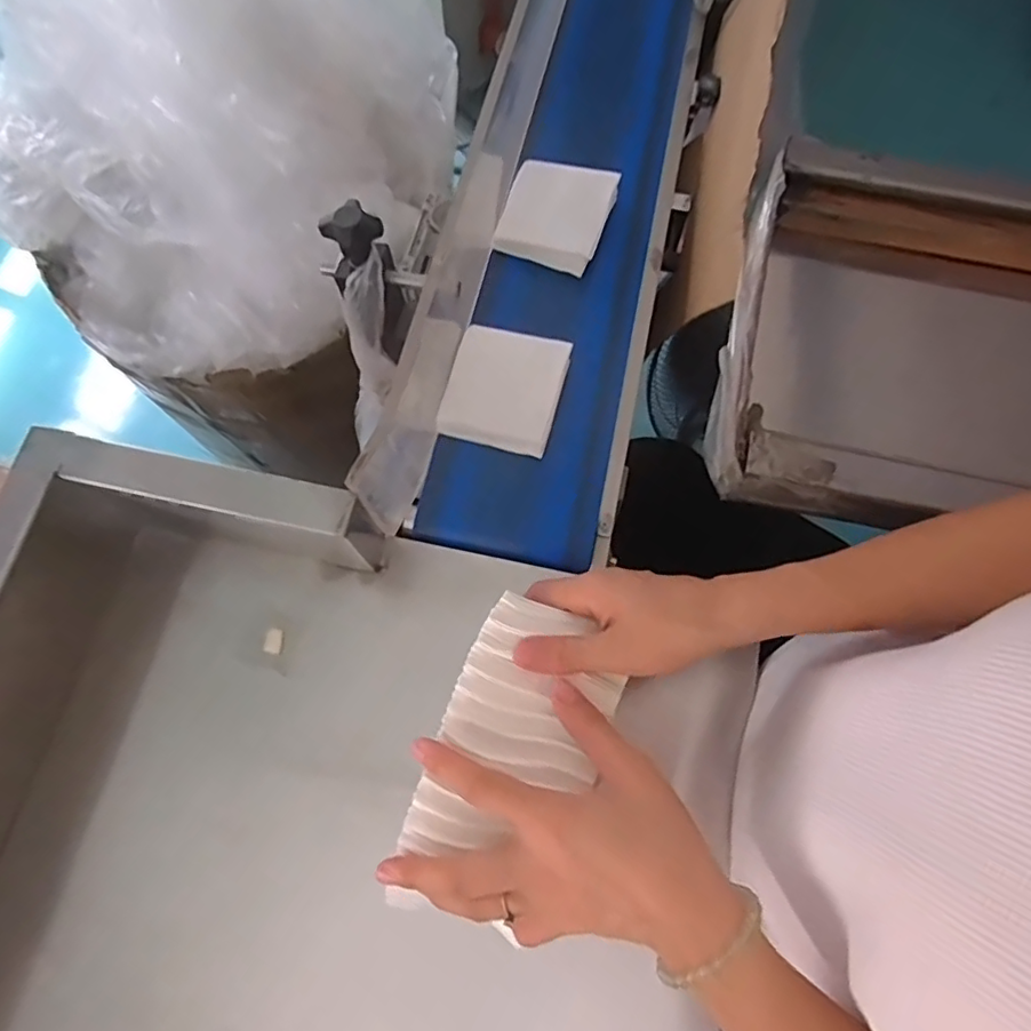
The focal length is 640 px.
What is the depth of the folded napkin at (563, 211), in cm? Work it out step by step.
Edges: (580, 166), (546, 268)
True size ≈ 9.9 cm
Size in the image = √((580 − 546)² + (268 − 166)²) = 108 px
Distance = focal length × true size / size in the image = 640 × 9.9 / 108 = 58.7 cm
